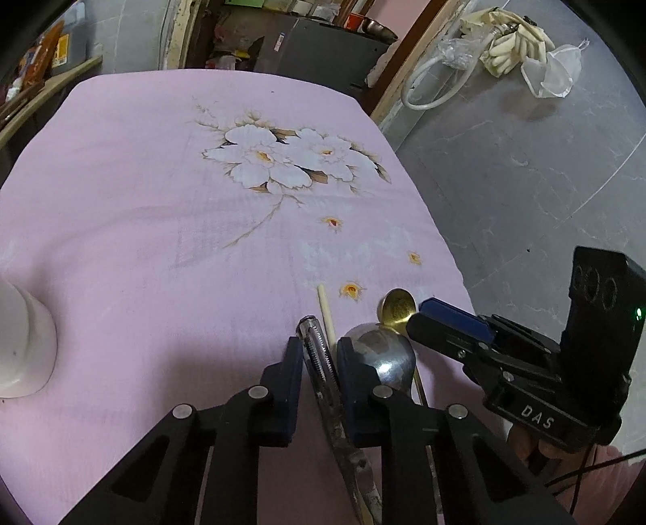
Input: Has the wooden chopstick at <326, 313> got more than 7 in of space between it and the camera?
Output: No.
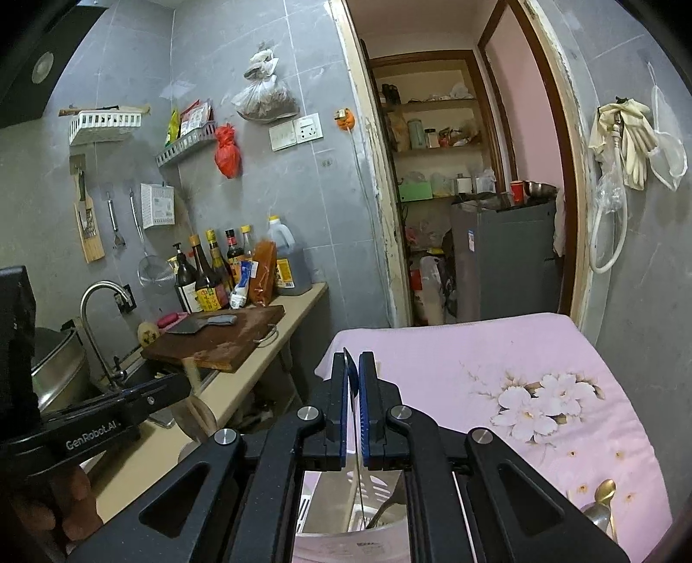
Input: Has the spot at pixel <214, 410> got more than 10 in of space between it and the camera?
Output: Yes.
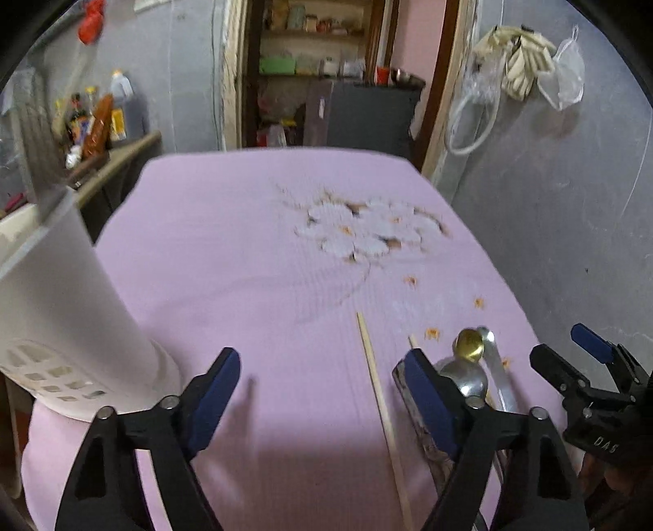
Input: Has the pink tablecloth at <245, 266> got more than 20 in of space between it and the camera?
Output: No.
